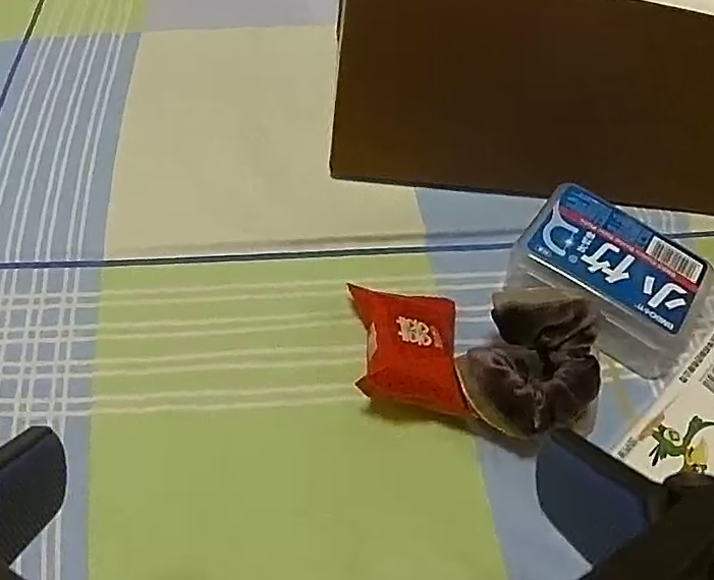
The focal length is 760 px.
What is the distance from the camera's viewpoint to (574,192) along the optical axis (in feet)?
1.10

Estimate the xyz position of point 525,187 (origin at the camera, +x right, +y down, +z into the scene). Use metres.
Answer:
(0.083, -0.050, 0.364)

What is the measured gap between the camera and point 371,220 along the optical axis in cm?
35.1

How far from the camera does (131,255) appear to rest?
1.067 feet

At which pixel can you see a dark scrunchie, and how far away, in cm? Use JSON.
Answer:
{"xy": [538, 363], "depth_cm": 28.2}

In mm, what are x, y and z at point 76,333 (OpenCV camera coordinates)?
(-115, 19, 299)

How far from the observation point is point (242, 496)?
0.27 m

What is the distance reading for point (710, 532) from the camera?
8.2 centimetres

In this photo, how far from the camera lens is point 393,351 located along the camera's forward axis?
0.28 meters

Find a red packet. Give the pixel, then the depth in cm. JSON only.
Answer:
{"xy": [410, 353], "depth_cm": 28.1}

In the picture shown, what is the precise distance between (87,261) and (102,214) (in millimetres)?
28

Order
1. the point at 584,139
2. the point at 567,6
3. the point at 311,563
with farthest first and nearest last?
1. the point at 584,139
2. the point at 567,6
3. the point at 311,563

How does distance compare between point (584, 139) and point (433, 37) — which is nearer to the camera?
point (433, 37)

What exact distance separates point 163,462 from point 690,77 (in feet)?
0.89

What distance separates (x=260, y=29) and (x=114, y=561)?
0.32 meters

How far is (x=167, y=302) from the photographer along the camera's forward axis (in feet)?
1.03

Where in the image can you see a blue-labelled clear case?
(614, 267)

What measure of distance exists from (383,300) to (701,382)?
0.441 ft

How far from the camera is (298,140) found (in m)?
0.38
